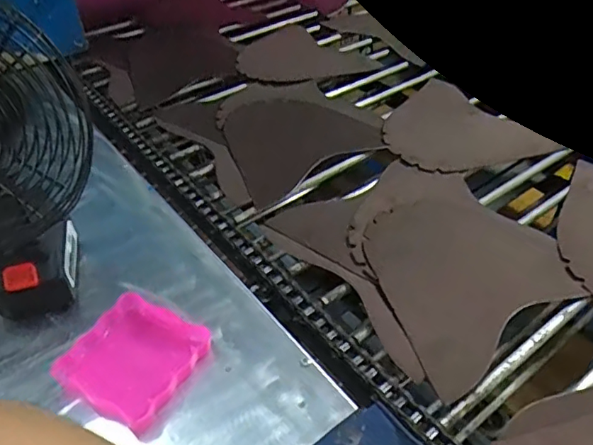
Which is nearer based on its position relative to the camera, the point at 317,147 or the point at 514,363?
the point at 514,363

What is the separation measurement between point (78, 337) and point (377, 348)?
289 mm

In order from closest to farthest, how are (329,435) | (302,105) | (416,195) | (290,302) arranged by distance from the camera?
(329,435) → (290,302) → (416,195) → (302,105)

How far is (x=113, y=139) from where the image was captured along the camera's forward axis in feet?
2.539

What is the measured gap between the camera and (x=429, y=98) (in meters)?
0.846

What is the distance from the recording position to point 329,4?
3.770 ft

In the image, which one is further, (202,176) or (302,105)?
(302,105)

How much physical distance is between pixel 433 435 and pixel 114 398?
0.282 m

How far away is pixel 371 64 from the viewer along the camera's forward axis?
39.84 inches

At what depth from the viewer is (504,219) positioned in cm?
66.0

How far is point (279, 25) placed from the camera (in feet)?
3.679

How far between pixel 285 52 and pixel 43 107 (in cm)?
65.8

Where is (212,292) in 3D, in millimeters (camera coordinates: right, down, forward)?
(-88, 74, 563)

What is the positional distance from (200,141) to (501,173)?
1.490ft

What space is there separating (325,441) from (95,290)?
290 millimetres

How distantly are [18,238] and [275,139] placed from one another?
45.3cm

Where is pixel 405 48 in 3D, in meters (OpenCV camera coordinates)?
(0.221, -0.352, 1.080)

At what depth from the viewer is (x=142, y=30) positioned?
1158 mm

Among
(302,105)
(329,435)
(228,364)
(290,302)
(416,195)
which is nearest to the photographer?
(329,435)

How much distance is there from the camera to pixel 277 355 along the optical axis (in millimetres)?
506

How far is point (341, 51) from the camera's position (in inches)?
40.90

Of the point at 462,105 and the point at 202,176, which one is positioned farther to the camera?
the point at 462,105

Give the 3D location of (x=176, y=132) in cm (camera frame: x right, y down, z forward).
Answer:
(-18.5, -14.0, 82.4)
